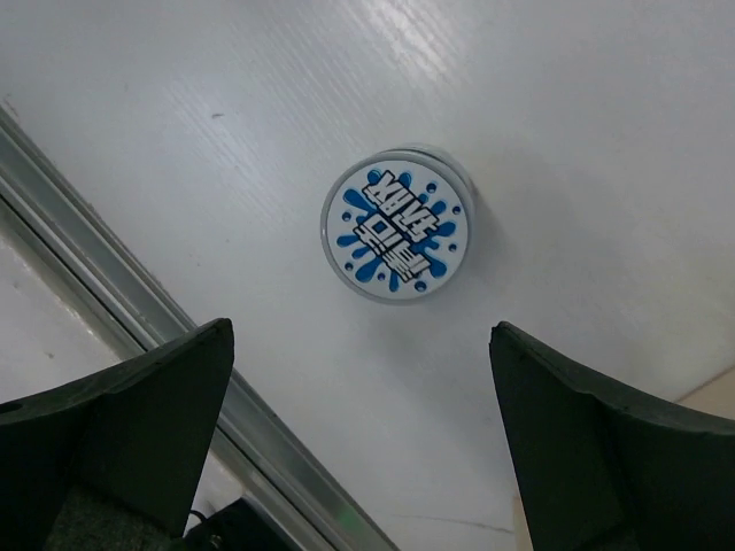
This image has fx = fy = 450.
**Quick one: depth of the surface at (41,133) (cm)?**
Approximately 28.0 centimetres

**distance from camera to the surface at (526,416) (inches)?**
Approximately 4.5 inches

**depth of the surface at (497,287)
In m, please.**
Approximately 0.253 metres

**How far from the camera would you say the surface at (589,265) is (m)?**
Approximately 0.240 metres

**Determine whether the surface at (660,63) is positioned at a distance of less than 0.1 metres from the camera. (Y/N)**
N

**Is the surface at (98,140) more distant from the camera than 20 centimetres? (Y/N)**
Y

